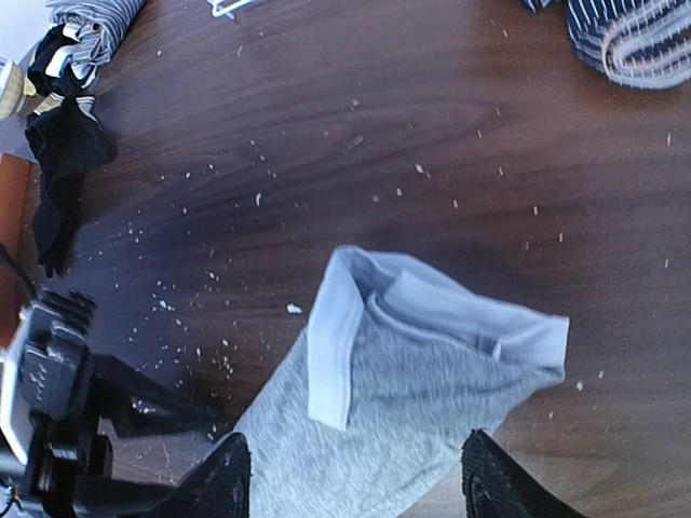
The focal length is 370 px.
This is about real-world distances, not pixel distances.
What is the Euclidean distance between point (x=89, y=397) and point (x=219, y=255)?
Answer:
From point (x=89, y=397) to point (x=219, y=255) it is 117 millimeters.
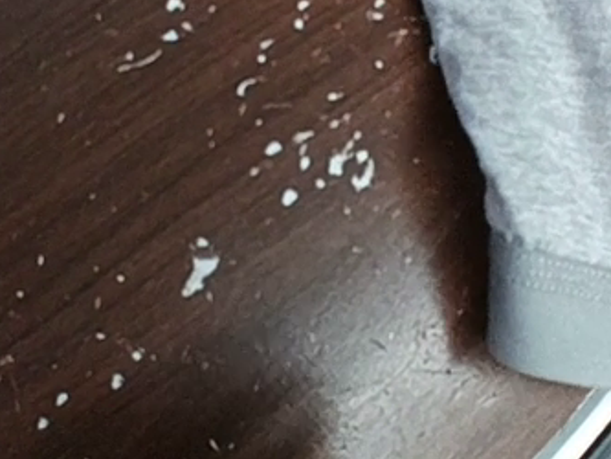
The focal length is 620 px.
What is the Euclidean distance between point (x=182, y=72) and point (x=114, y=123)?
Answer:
From point (x=182, y=72) to point (x=114, y=123) it is 22 millimeters.
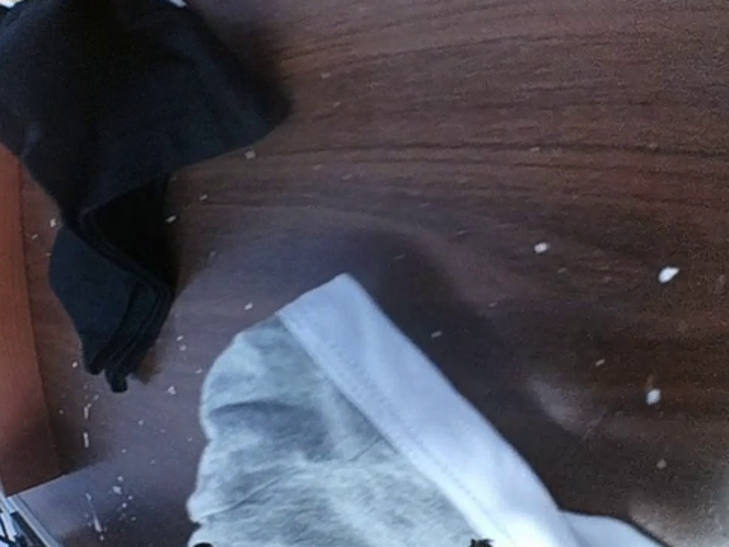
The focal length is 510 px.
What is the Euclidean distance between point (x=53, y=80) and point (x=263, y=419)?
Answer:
From point (x=53, y=80) to point (x=263, y=419) it is 102 millimeters.
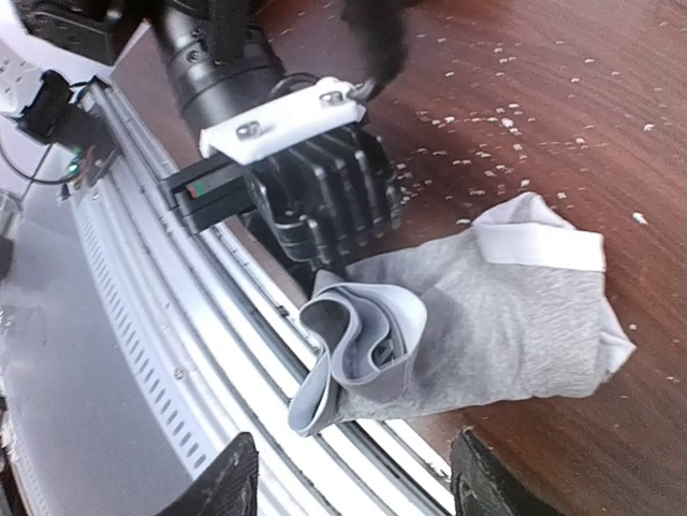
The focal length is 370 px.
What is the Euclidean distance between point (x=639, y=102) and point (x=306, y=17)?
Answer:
From point (x=639, y=102) to point (x=306, y=17) it is 316 millimeters.
